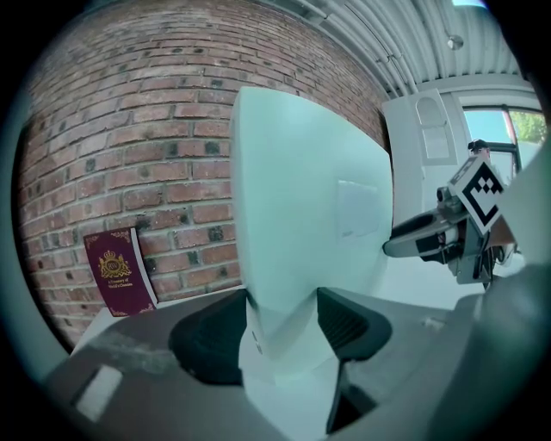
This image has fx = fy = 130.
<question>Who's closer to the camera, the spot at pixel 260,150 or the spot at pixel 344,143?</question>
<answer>the spot at pixel 260,150</answer>
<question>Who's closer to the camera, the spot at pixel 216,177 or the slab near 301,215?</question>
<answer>the slab near 301,215</answer>
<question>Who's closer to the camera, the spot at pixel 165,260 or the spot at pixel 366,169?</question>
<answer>the spot at pixel 366,169</answer>
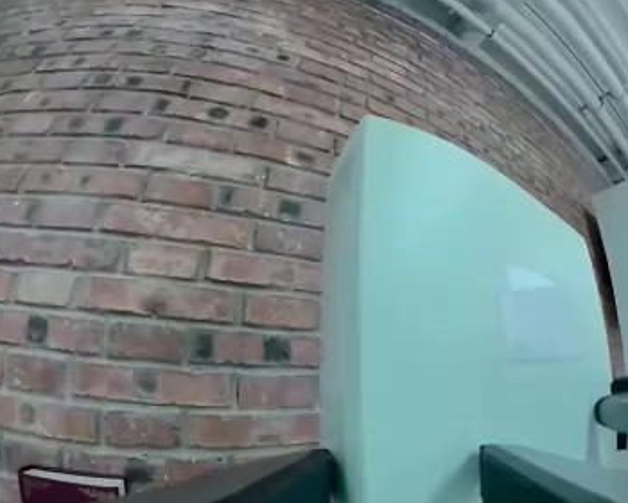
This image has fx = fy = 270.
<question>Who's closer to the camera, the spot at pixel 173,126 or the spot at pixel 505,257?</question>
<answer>the spot at pixel 505,257</answer>
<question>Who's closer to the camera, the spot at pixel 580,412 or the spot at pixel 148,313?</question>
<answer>the spot at pixel 580,412</answer>
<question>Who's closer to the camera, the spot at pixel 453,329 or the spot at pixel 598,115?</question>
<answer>the spot at pixel 453,329</answer>
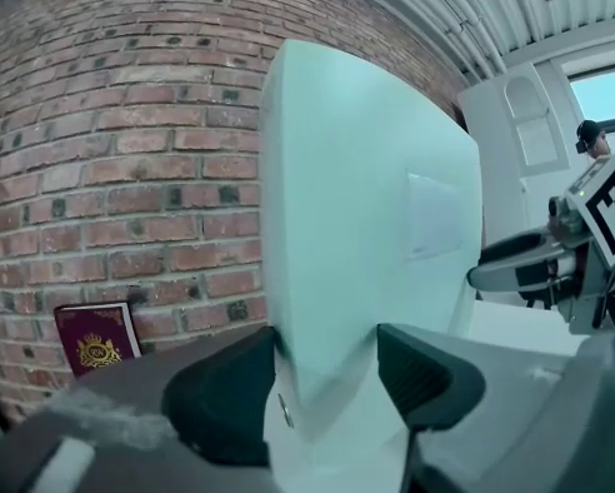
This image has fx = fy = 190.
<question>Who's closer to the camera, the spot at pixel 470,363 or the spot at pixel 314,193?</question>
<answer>the spot at pixel 470,363</answer>
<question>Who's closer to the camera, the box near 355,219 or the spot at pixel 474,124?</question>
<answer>the box near 355,219</answer>
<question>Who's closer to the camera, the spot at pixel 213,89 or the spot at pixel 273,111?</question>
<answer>the spot at pixel 273,111</answer>
